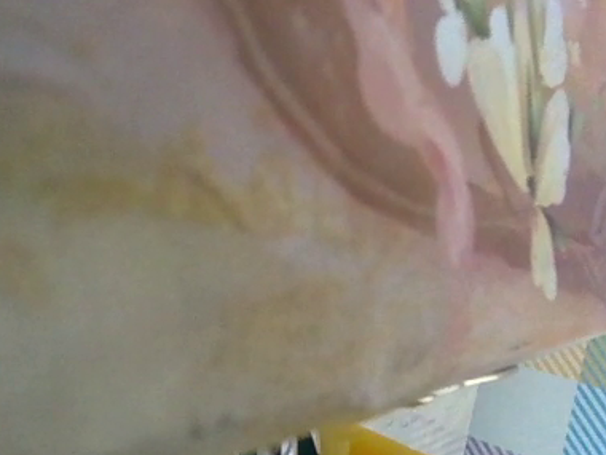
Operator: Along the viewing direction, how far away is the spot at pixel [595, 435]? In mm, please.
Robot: about 597 mm
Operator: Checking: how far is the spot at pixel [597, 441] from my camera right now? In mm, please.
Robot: about 596 mm
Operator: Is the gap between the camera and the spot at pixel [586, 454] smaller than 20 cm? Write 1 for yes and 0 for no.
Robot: 0
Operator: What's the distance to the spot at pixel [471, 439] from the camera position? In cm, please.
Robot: about 65.4 cm
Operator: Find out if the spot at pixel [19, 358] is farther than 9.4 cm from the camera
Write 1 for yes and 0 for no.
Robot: 0
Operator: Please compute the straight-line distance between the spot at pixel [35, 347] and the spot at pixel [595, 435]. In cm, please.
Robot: about 65.0 cm
